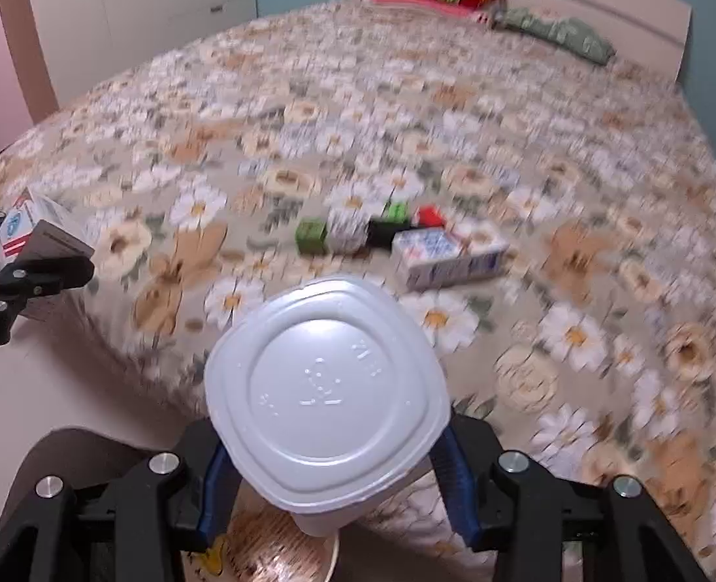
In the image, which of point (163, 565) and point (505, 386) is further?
point (505, 386)

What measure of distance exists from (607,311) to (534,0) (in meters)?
1.916

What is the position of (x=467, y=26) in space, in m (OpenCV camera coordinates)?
(0.482, -1.125, 1.399)

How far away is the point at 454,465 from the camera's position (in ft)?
0.270

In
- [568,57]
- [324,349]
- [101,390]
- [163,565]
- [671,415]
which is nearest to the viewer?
[163,565]

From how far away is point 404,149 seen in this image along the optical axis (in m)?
0.616

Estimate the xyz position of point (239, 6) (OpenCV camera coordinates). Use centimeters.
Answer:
(-78.7, -195.9, 216.4)

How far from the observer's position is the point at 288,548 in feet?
2.190

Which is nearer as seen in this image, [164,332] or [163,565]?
[163,565]

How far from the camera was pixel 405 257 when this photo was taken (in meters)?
0.398

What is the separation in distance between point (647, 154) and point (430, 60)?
2.094ft

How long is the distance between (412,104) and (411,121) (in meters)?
0.089

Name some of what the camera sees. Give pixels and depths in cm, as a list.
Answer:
- bed (571, 136): 72.5 cm
- round bin (270, 574): 62.8 cm
- white plastic cup (326, 394): 7.6 cm

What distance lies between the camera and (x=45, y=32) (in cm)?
114.8

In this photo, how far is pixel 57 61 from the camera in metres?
1.300

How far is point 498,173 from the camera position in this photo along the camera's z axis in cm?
59.0

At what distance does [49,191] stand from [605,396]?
81.6cm

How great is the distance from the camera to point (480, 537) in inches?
2.49
